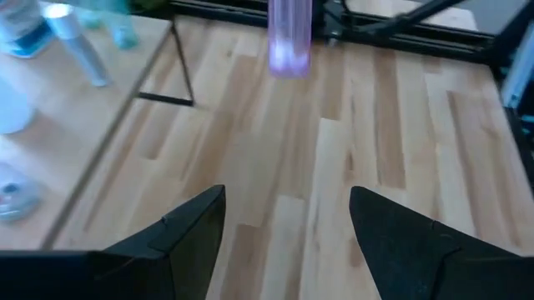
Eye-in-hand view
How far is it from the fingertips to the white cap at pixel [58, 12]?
22.9cm.
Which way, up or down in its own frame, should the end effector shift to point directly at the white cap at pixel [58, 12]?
Up.
